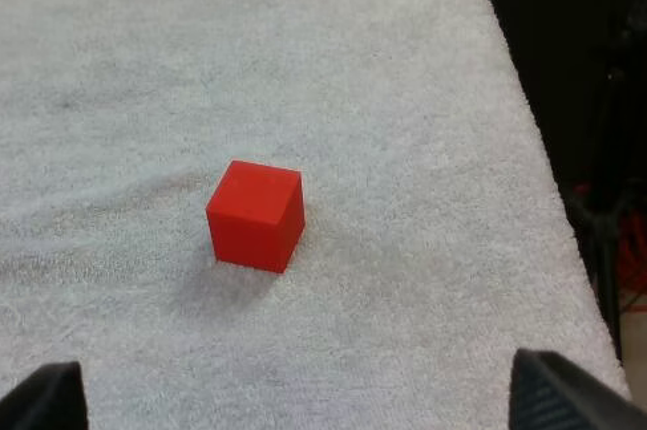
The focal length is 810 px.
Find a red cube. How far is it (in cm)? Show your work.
Position in the image: (257, 215)
Endpoints: (247, 265), (264, 165)
Apparent size = sqrt((264 - 247)^2 + (265 - 165)^2) = 101 px
Physical size: about 5.4 cm
Distance from the camera = focal length * physical size / apparent size = 810 * 5.4 / 101 = 43.3 cm
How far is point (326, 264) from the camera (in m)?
0.426
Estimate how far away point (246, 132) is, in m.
0.504
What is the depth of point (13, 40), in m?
0.594
